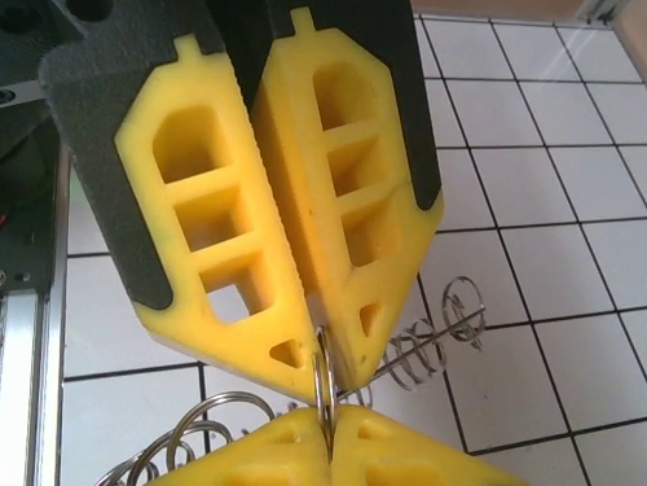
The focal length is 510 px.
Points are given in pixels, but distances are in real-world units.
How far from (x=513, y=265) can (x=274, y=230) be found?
1.513ft

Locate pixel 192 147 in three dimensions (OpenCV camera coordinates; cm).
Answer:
(-2.2, -1.6, 8.4)

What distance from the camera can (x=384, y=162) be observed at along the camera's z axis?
8.9 centimetres

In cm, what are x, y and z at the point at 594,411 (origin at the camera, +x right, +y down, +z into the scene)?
(23.9, 14.8, 44.7)

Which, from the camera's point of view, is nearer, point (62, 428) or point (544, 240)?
point (62, 428)

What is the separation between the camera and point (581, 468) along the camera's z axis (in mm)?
423

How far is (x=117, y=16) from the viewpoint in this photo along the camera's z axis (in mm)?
72

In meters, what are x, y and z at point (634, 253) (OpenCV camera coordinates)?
(0.330, 0.011, 0.542)

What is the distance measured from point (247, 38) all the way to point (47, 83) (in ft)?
0.108

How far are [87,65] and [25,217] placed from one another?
0.394m

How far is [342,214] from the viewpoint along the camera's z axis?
0.086m

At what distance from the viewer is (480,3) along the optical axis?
0.730m

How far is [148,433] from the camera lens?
0.363 metres

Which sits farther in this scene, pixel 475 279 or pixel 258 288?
pixel 475 279

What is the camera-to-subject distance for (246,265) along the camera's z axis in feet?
0.285

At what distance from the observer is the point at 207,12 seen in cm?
7.6

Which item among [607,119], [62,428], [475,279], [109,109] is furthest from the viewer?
[607,119]

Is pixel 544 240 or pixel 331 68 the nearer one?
pixel 331 68

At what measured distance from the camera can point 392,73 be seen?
8.7 cm

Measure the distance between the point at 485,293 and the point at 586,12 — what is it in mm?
560

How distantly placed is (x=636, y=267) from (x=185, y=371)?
0.461 metres

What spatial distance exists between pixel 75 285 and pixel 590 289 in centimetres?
47.3

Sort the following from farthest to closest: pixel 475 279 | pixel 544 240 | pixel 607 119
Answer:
pixel 607 119
pixel 544 240
pixel 475 279
